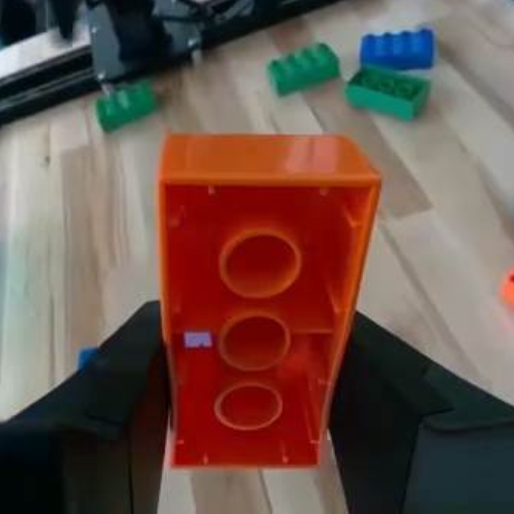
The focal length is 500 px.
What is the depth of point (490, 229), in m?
0.34
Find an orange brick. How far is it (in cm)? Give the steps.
Position in the image: (266, 306)
Edges: (161, 300), (355, 300)
Apparent size = 355 - 161 = 194 px
Physical size ~ 3.2 cm
Distance from the camera = focal length * physical size / apparent size = 500 * 3.2 / 194 = 8.2 cm
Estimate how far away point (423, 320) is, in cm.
31.9
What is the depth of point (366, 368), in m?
0.08
